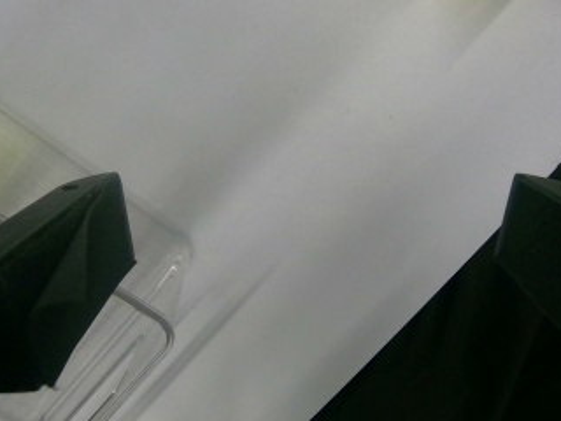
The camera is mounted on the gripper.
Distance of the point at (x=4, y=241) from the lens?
Approx. 6.0 cm
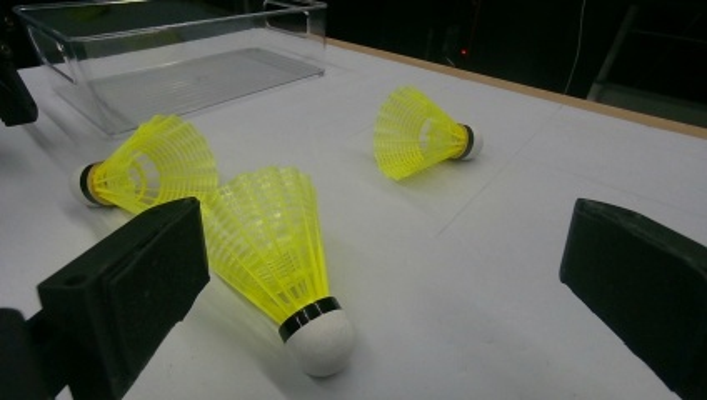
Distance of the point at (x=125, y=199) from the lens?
Approx. 19.5 cm
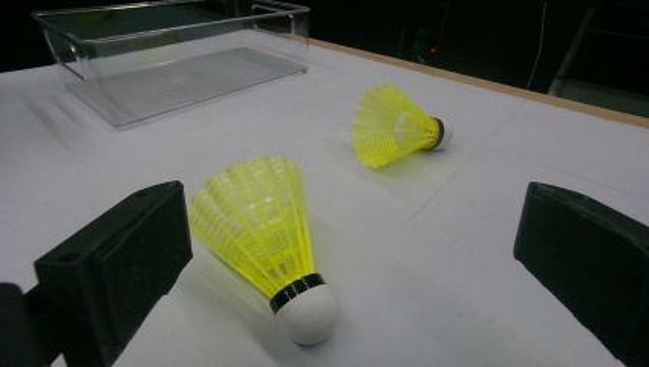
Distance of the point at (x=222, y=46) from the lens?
Approx. 33.8 cm
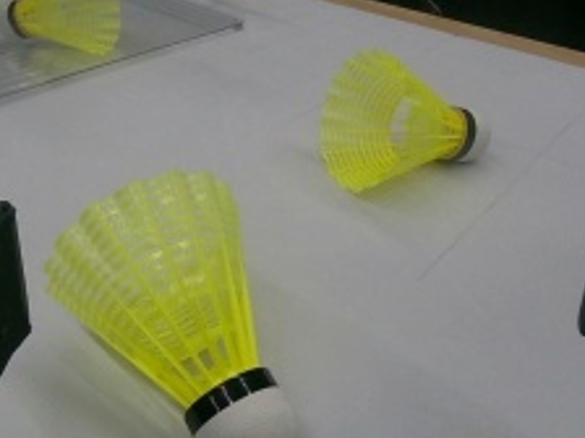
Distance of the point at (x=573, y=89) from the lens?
Approx. 38.3 cm
